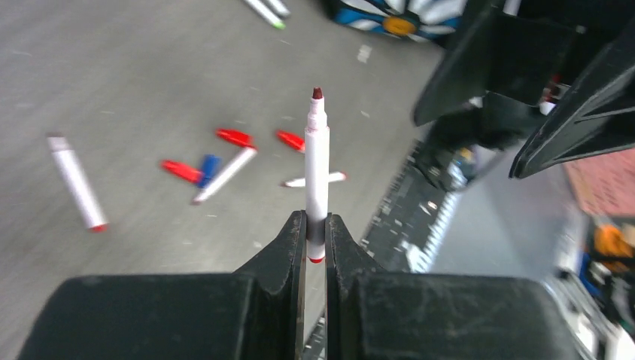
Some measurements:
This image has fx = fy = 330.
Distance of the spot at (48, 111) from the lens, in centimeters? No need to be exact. 26 cm
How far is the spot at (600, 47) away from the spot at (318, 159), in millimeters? 183 mm
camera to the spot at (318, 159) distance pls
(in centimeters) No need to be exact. 12 cm
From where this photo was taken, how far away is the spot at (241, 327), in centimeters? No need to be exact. 3 cm
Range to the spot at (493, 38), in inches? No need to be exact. 8 in
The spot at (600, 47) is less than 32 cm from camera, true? yes
